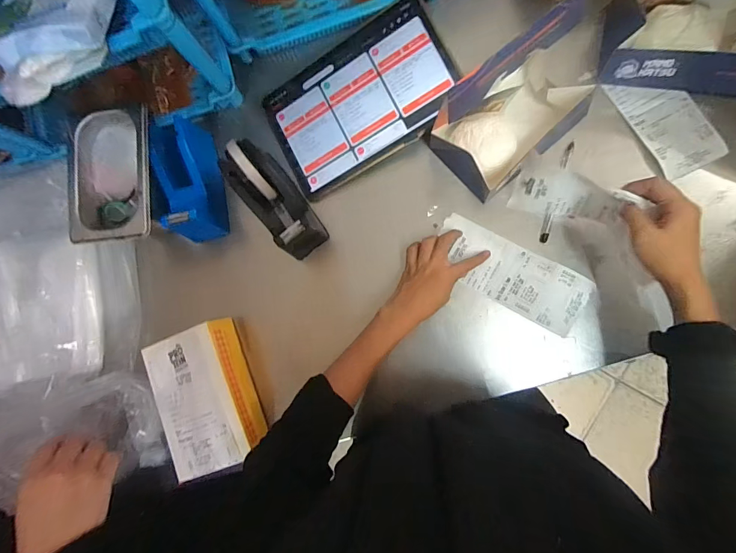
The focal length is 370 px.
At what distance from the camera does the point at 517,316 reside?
47.4 centimetres

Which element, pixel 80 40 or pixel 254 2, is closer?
pixel 80 40

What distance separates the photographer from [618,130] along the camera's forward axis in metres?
0.468

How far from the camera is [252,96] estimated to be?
1.803ft

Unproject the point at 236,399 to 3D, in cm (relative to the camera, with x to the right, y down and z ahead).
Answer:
(-16.3, 15.3, 45.5)

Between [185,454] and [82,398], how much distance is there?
0.589 feet

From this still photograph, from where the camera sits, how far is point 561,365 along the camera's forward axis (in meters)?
0.458

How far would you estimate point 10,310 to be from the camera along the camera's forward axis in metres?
0.524

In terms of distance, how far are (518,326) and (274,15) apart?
563 millimetres

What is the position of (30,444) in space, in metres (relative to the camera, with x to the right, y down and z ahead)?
(-0.441, 0.220, 0.481)

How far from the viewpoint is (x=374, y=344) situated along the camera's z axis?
1.360 ft

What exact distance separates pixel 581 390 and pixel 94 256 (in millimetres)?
1370

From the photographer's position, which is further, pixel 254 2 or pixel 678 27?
pixel 254 2

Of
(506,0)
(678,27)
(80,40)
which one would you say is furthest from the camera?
(506,0)

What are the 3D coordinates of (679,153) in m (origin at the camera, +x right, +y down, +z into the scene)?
(0.386, -0.152, 0.454)

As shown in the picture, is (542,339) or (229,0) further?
(229,0)

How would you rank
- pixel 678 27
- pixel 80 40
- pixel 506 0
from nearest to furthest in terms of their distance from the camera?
pixel 80 40
pixel 678 27
pixel 506 0

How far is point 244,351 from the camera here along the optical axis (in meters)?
0.521

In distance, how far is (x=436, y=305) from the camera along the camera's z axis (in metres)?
0.445

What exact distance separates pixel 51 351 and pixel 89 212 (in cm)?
19.7

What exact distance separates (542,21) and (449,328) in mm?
341

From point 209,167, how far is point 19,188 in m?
0.284

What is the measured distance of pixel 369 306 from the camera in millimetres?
512
